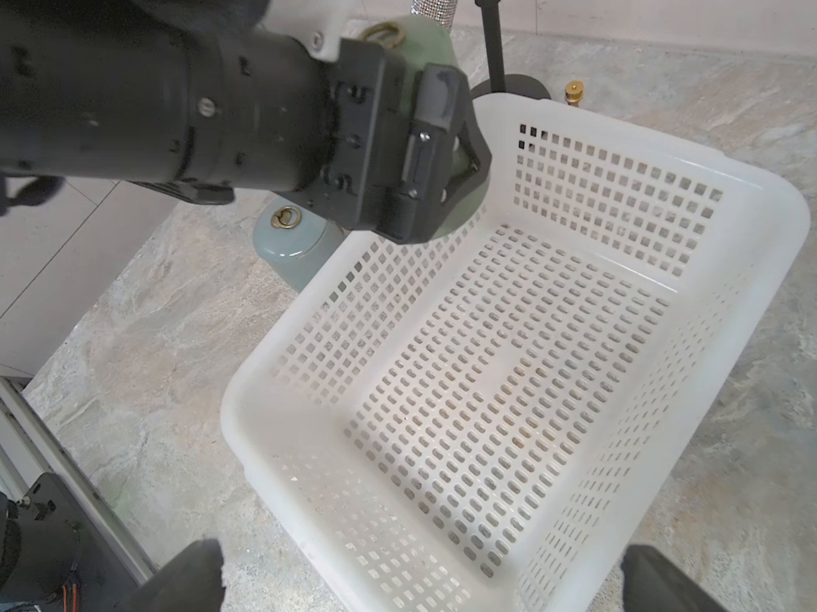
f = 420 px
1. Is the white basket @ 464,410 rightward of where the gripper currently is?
yes
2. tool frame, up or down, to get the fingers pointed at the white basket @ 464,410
down
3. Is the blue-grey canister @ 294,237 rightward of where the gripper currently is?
no
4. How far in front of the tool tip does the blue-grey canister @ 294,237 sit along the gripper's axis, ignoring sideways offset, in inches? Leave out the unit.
12.1
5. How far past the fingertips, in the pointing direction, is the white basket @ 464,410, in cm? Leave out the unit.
23.0
